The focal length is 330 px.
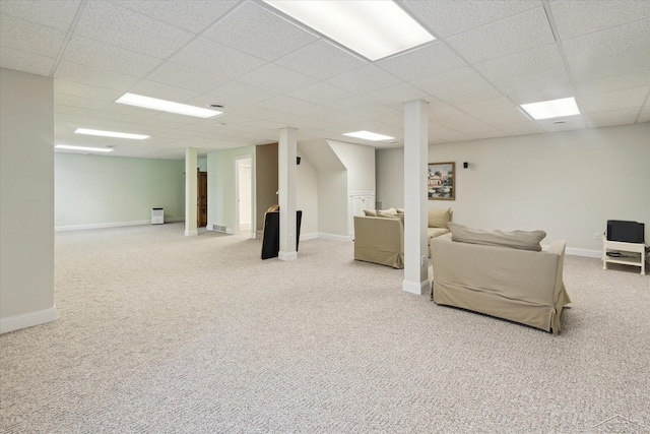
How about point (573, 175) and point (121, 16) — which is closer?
point (121, 16)

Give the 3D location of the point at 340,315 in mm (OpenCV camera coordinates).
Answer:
(159, 994, 3311)

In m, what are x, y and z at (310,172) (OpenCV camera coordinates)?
(-0.38, -1.15, 8.47)

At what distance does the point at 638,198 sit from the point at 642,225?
0.66m

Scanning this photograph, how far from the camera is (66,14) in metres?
2.06

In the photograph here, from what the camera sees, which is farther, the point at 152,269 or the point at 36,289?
the point at 152,269

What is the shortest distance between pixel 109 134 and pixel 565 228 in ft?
29.8

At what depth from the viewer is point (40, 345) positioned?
269 cm

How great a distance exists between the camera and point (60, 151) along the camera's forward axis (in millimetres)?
9422

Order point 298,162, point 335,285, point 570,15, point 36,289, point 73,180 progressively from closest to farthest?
point 570,15
point 36,289
point 335,285
point 298,162
point 73,180

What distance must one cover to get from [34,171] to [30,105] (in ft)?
1.98

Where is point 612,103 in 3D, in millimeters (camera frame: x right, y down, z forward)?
(3601, -1423, 4105)

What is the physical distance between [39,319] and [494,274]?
14.3 feet

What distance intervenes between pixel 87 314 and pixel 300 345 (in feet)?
7.59

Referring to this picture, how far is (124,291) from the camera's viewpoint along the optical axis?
163 inches

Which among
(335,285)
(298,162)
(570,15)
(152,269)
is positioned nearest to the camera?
(570,15)

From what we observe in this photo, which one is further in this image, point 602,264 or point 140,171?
point 140,171

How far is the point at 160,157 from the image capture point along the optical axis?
10.9 m

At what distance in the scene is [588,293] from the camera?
13.1 ft

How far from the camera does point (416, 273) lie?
400 centimetres

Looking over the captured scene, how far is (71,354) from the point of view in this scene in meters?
2.54

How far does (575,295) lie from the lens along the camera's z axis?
3932mm

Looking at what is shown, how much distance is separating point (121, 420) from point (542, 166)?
291 inches
